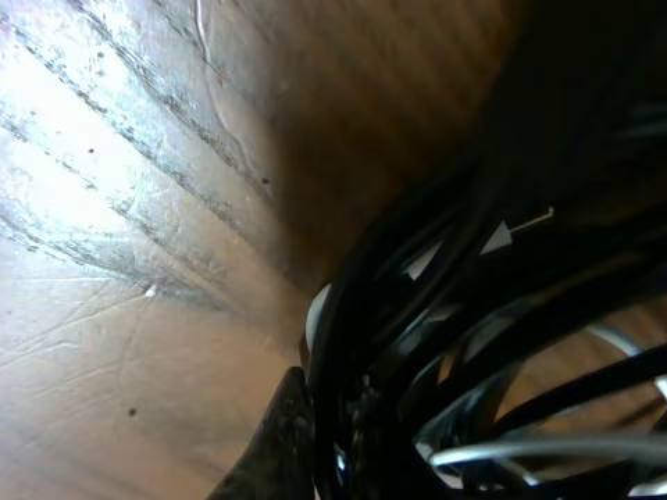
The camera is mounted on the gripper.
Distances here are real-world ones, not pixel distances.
How much distance lies between the point at 566,171 and the point at 232,329, point to point? Round it. -> approx. 3 in
Find the distance between the point at 550,272 and the camera. Round it. -> approx. 3 in
Find the depth of the point at 232,329. Round it. -> approx. 4 in
